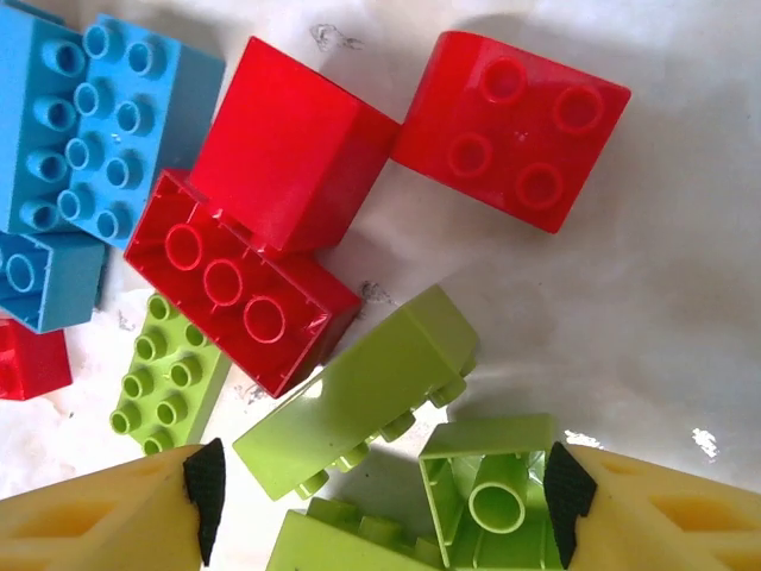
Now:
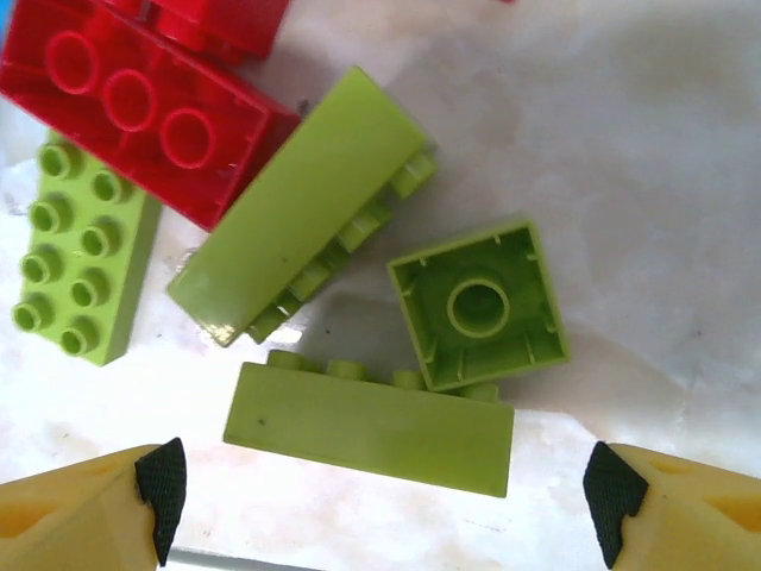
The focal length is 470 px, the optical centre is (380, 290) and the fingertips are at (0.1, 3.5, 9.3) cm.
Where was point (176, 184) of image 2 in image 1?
[251, 351]
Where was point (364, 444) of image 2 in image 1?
out of view
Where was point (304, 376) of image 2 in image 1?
[339, 534]
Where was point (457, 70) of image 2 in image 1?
[502, 277]
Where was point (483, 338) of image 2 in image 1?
[499, 533]
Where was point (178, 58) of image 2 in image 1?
[264, 261]
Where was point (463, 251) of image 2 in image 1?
[486, 457]
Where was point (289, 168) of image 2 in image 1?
[341, 376]
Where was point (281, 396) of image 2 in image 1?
[316, 548]
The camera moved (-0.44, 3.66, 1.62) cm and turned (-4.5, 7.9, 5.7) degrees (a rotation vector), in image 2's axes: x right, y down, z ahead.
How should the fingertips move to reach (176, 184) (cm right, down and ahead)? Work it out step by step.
Same point in image 1: (251, 351)
Lens distortion: small
Without the rotation = (251, 351) rotated by (4.5, -7.9, -5.7) degrees = (185, 332)
Parallax in y = 332 - 184 = 148 px
Pixels from centre = 332 - 290 = 42 px
Depth = (focal length * move down - pixels from centre * move ahead) / parallax = (470 * 3.66 - 42 * 1.62) / 148 = (1720.2 - 68.04) / 148 = 1652.16 / 148 = 11.2 cm
Right of the camera = (x - centre x) * depth / focal length = (176 - 380) * 11.2 / 470 = -4.9 cm
Down from the camera = (y - centre y) * depth / focal length = (184 - 290) * 11.2 / 470 = -2.5 cm
From the fingertips = (right, down, depth) - fingertips = (-4.9, -2.5, 11.2) - (0.1, 3.5, 9.3) = (-5.0, -6.0, 1.9) cm
Between the fingers? no
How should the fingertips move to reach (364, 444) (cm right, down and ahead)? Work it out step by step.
Same point in image 1: out of view, so can't triangulate
Depth: about 10.5 cm
Right of the camera = (x - centre x) * depth / focal length = (364 - 380) * 10.5 / 470 = -0.4 cm
Down from the camera = (y - centre y) * depth / focal length = (444 - 290) * 10.5 / 470 = 3.4 cm
From the fingertips = (right, down, depth) - fingertips = (-0.4, 3.4, 10.5) - (0.1, 3.5, 9.3) = (-0.5, -0.1, 1.2) cm
Between the fingers? maybe
